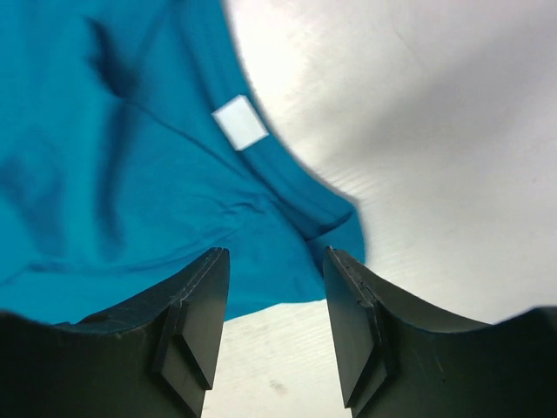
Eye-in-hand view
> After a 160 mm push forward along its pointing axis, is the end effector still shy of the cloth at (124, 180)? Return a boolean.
False
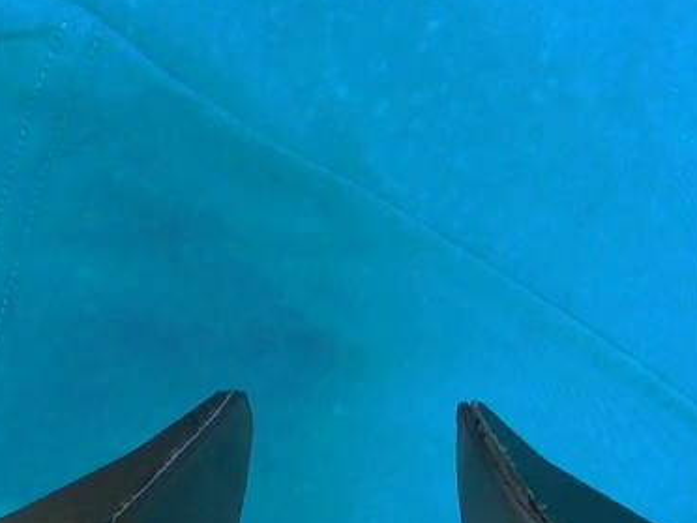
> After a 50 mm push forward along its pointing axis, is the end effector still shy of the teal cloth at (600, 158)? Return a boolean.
True
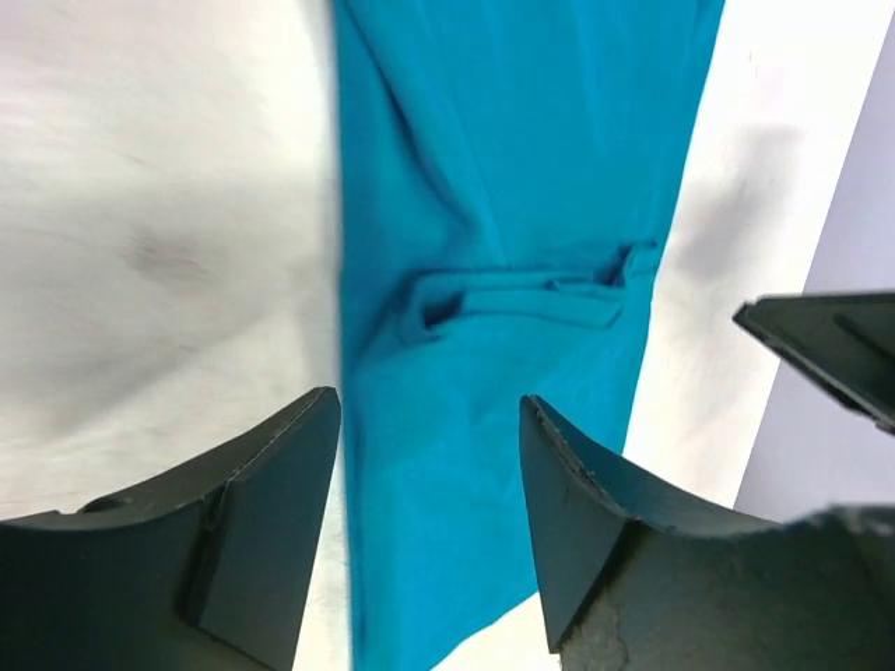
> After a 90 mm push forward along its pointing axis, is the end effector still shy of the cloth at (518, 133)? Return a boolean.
True
